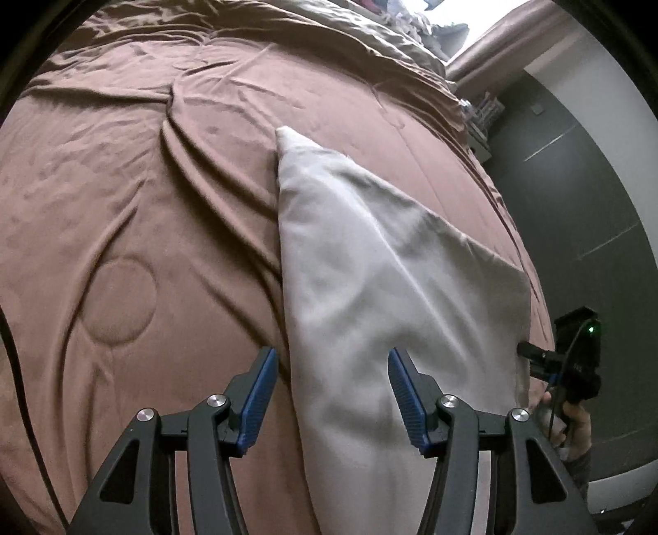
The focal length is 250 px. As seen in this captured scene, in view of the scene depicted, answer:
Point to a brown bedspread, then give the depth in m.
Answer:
(136,214), 0.127 m

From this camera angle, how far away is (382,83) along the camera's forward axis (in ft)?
1.556

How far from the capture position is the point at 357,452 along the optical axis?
0.346 ft

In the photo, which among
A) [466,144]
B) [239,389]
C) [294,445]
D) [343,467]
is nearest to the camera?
[239,389]

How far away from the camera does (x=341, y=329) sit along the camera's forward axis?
4.87 inches

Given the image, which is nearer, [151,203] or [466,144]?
[151,203]

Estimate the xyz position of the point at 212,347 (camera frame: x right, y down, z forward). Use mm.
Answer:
(-65, 33, 127)

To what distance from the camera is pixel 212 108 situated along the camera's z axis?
0.624ft

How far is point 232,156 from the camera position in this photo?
0.579ft

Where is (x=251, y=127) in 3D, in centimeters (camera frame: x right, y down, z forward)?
(-7.7, -15.4, 20.2)

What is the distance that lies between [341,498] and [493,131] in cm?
199.6

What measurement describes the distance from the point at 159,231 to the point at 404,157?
0.346 metres

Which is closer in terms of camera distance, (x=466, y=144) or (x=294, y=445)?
(x=294, y=445)

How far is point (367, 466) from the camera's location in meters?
0.102

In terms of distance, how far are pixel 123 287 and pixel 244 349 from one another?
0.269 feet

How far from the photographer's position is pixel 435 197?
0.340 meters

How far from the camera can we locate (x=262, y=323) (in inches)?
5.79

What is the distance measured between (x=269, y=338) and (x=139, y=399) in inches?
3.38
